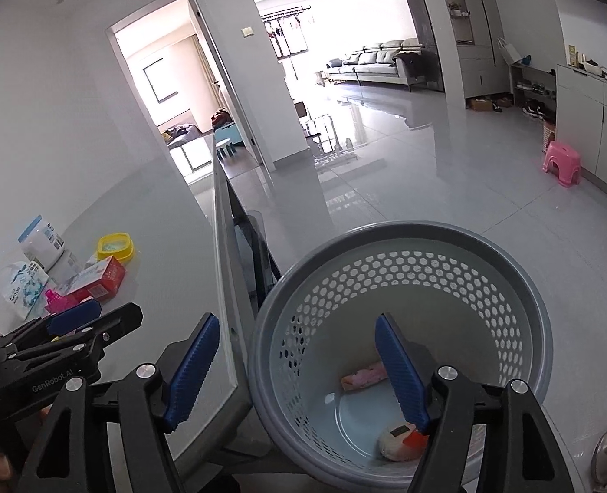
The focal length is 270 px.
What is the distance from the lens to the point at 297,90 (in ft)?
17.254

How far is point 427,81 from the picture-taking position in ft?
11.097

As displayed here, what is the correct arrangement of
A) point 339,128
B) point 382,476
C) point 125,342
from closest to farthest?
point 382,476, point 125,342, point 339,128

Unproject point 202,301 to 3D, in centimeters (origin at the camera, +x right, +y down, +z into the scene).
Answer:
(-10.1, 5.4, 24.9)

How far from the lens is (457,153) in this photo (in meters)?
1.775

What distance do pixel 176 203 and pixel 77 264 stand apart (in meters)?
0.323

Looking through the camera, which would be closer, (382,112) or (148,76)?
(382,112)

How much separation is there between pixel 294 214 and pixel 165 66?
17.896 ft

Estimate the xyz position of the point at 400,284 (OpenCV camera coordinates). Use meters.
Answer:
(0.122, 0.047, 0.319)

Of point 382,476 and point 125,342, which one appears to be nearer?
point 382,476

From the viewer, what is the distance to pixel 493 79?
7.608ft

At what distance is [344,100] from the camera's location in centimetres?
402.8

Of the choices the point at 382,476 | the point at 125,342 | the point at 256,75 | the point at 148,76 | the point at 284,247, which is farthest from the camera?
the point at 148,76

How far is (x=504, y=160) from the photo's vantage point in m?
1.534

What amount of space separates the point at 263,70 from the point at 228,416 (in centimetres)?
234.2

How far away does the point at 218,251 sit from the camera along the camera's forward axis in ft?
1.005

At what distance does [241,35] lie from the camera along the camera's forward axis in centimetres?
162.2

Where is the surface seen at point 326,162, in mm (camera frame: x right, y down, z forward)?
(204, -725, 2225)

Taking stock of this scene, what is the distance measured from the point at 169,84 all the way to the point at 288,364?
21.155 ft

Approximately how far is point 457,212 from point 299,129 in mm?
1577

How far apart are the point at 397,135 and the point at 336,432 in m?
2.527

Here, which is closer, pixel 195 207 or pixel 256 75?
pixel 195 207

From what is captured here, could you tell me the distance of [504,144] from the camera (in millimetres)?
1702
